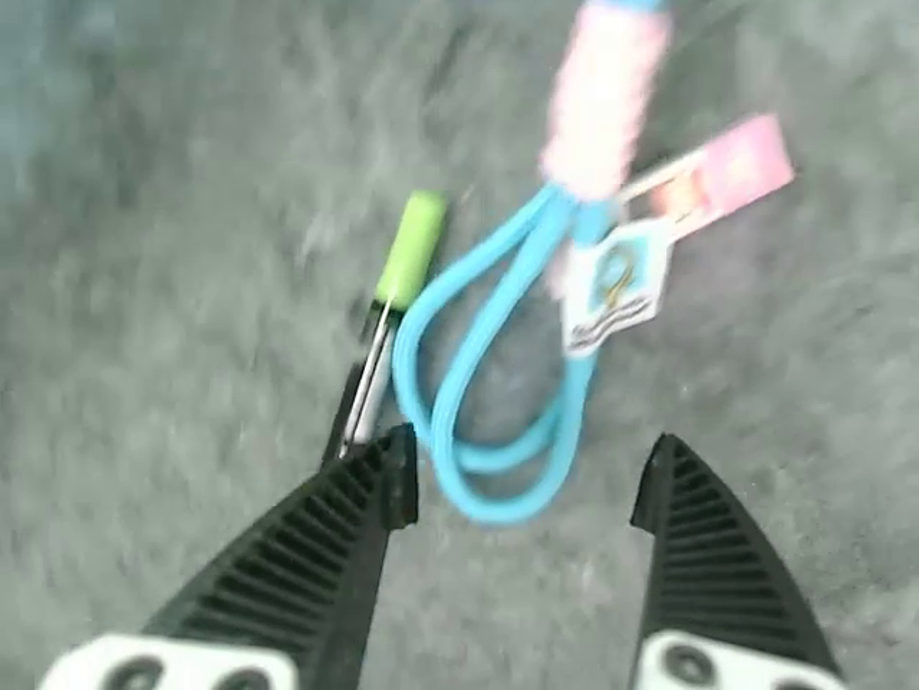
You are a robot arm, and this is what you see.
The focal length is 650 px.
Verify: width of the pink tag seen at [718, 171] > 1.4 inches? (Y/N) N.
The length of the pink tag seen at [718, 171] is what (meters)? 0.032
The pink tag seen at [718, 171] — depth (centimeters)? 15.2
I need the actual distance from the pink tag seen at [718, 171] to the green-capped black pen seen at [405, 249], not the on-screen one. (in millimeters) 75
